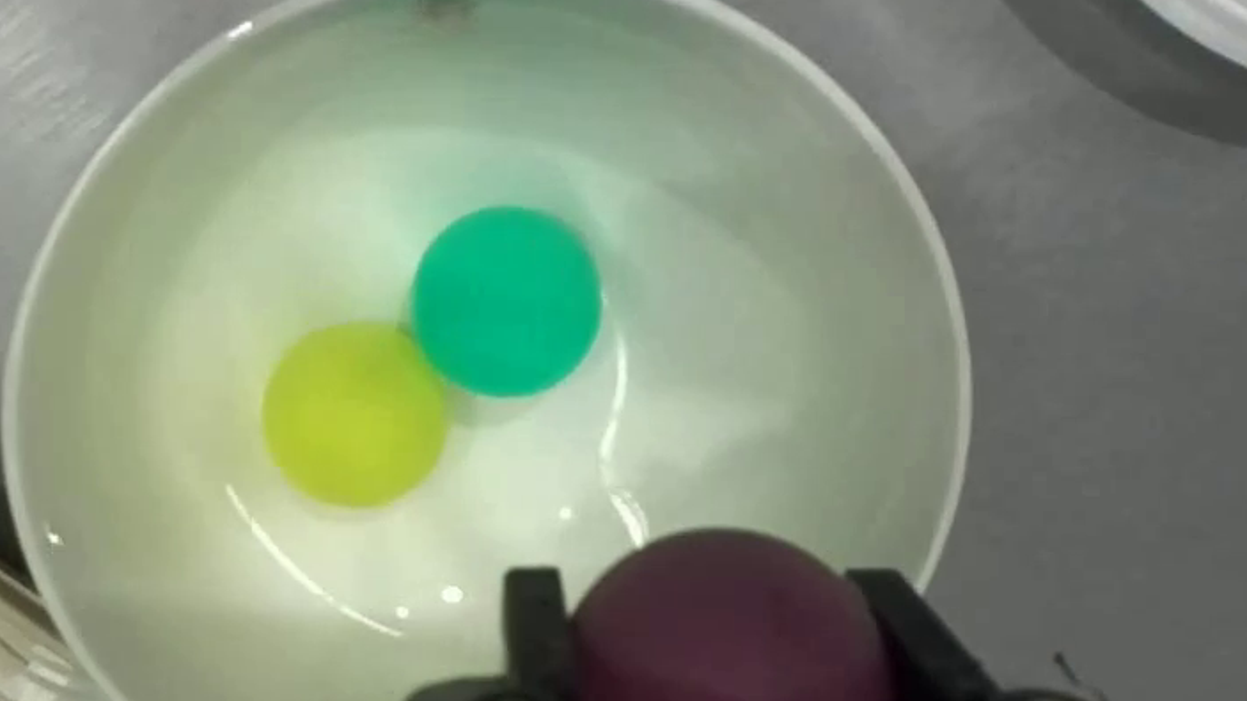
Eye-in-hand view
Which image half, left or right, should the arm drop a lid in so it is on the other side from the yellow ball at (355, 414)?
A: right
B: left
A
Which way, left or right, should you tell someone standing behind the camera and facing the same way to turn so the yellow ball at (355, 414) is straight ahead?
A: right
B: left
B
